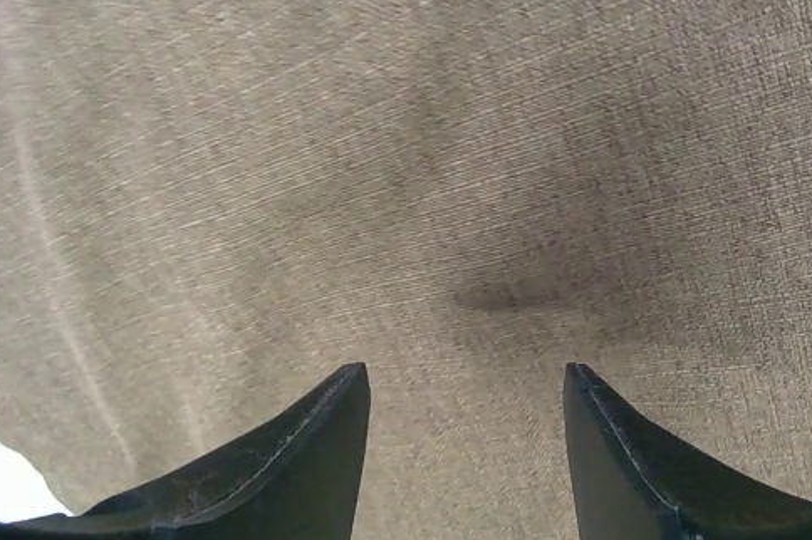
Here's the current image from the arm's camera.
Relative to the end effector, the cloth at pixel <685, 140> falls on the right.
